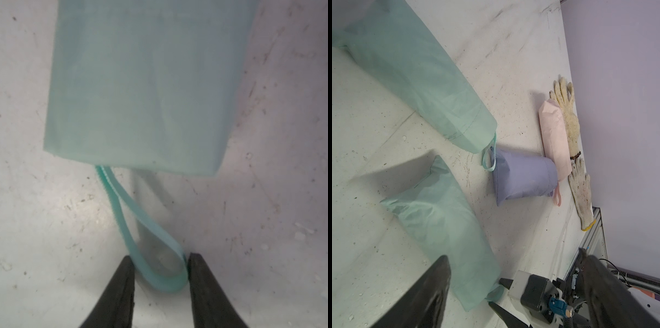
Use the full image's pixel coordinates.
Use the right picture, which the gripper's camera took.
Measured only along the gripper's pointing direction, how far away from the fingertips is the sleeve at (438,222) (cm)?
8.7 cm.
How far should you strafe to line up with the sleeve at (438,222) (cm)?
8.8 cm to the left.
